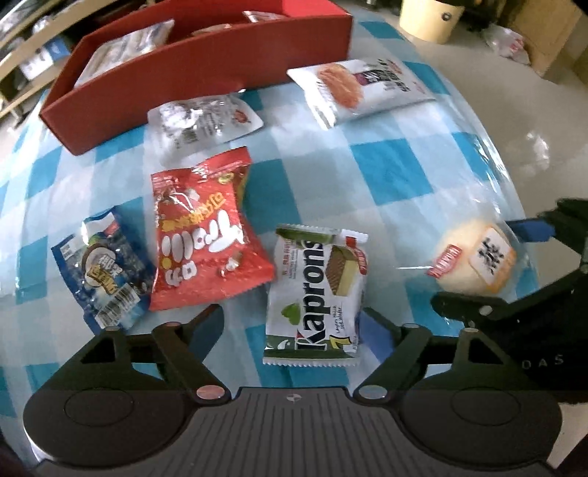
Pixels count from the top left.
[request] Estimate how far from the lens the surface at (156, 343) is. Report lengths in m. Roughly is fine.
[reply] I'd estimate 0.09 m.
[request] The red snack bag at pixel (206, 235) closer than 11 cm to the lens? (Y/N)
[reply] N
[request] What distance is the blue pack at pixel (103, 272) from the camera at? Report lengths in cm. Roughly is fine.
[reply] Maybe 15 cm.
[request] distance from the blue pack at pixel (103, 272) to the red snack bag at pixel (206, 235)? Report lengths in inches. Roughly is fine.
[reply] Just about 3 in.
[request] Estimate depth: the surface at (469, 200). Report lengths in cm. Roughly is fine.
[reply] Its depth is about 20 cm.
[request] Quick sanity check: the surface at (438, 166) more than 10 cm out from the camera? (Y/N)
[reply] Y
